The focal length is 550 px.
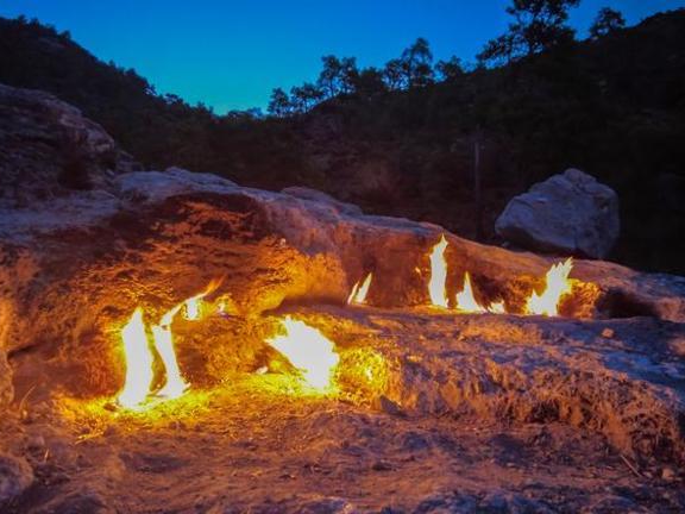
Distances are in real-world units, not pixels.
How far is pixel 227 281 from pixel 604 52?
35991 mm

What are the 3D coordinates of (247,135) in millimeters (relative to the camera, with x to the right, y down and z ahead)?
(-2973, -3828, 17225)

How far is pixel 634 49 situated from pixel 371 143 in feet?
59.6

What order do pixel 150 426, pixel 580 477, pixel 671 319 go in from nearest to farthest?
pixel 580 477, pixel 150 426, pixel 671 319

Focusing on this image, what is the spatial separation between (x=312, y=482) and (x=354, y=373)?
1594 millimetres

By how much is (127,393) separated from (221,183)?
252 centimetres

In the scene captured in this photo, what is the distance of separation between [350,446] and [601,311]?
3.70 meters

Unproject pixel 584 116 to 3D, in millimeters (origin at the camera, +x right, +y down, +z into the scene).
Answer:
(8081, -4707, 18297)

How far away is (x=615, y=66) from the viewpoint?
104 feet

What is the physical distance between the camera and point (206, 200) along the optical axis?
170 inches

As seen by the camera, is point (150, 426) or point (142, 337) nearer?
point (150, 426)

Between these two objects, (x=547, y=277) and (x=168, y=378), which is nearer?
(x=168, y=378)

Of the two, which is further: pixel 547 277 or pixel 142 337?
pixel 547 277

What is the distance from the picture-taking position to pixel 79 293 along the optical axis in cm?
381

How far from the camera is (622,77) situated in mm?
30048

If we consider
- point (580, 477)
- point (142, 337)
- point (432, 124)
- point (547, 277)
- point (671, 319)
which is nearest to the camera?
point (580, 477)

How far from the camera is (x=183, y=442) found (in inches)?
123

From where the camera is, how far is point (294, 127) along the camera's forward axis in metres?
28.0

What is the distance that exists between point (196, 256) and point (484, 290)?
3623mm

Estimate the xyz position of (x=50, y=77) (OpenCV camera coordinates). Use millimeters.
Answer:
(-10681, -6545, 20068)

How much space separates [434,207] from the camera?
21.4 m

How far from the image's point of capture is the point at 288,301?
192 inches

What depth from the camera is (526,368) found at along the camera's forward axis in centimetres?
334
